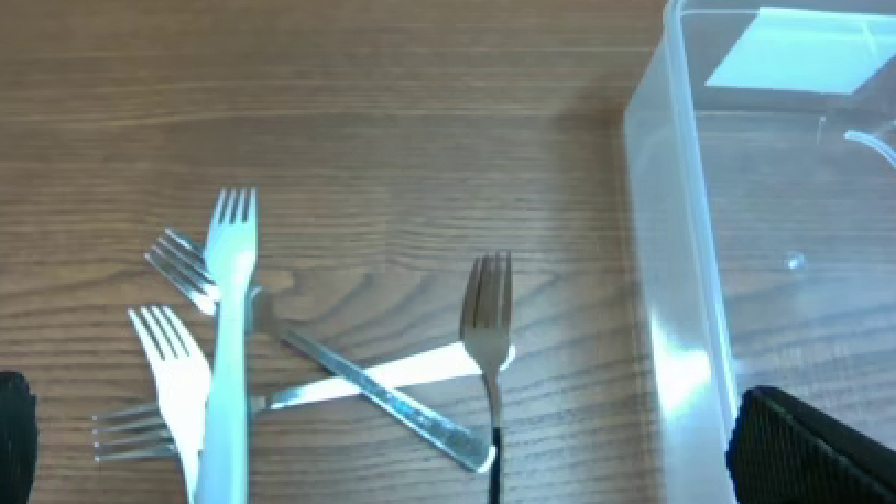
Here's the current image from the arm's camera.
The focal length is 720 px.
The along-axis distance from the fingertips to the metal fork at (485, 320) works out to 21 centimeters.
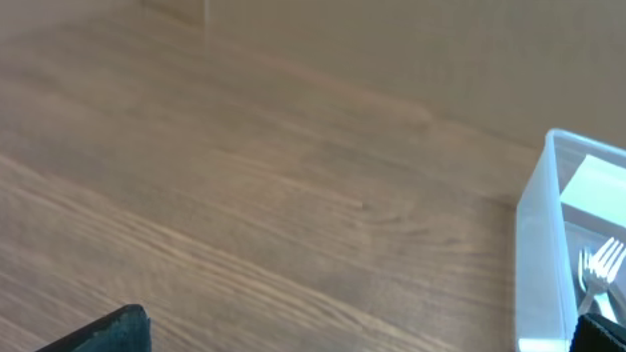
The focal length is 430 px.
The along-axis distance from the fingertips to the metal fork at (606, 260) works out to 30 centimeters.
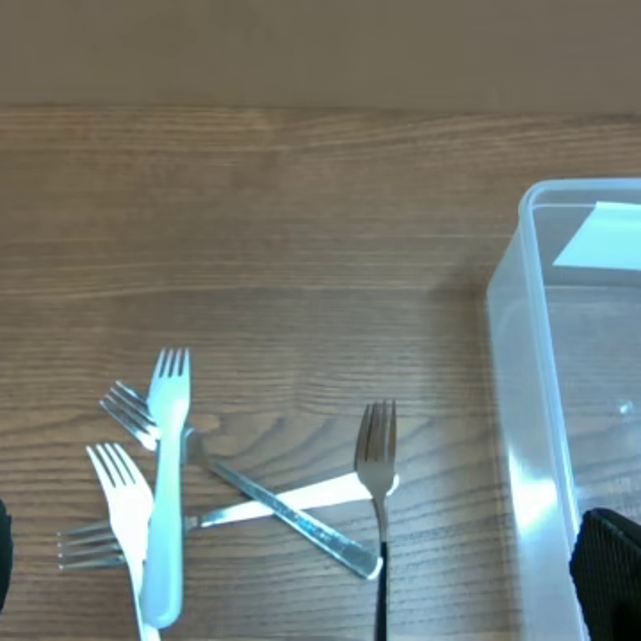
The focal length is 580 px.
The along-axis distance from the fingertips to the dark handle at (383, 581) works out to 15 centimeters.
